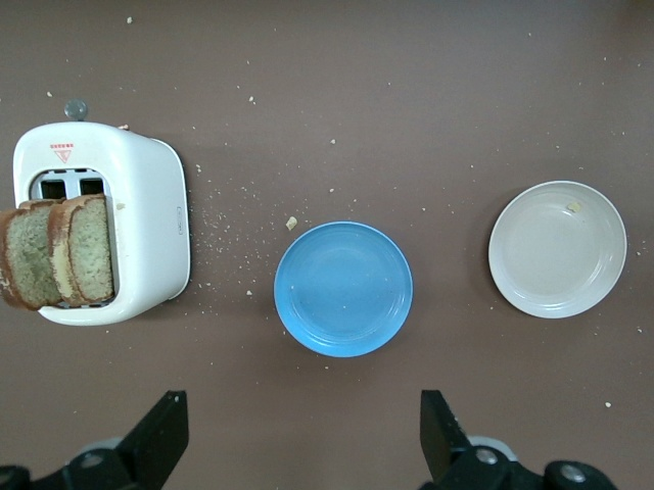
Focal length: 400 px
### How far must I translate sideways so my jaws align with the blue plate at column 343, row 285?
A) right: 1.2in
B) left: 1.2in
A)

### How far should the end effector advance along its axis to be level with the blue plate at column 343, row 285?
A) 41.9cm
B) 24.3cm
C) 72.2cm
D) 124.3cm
A)

